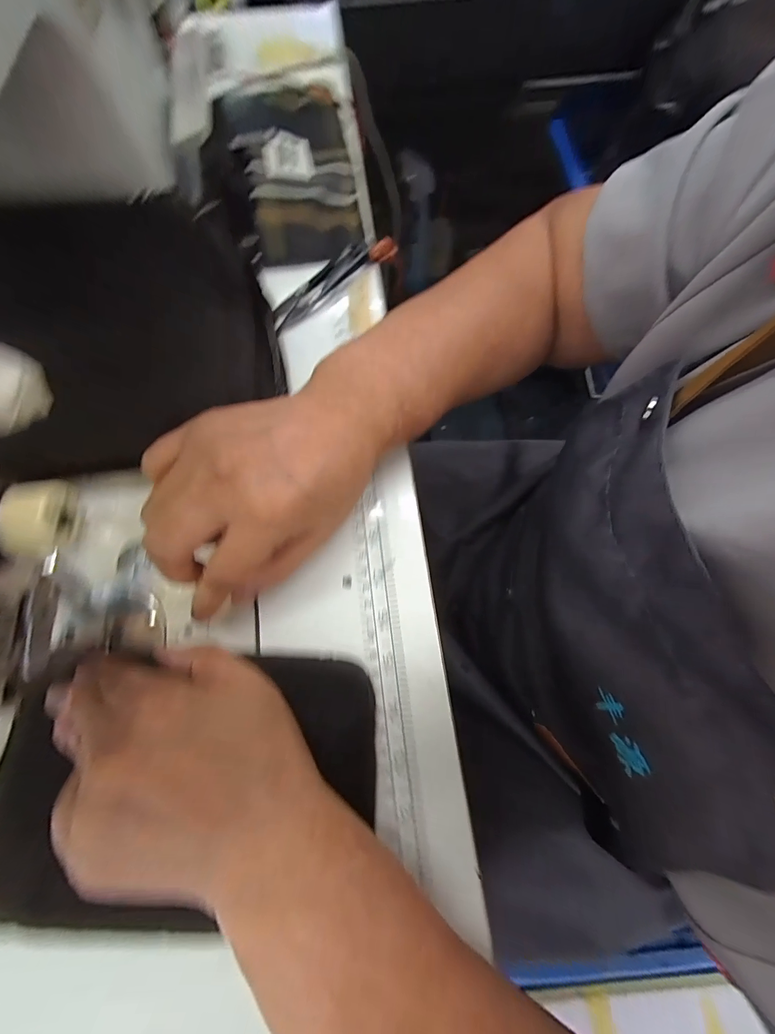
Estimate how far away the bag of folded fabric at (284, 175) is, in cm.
31.0
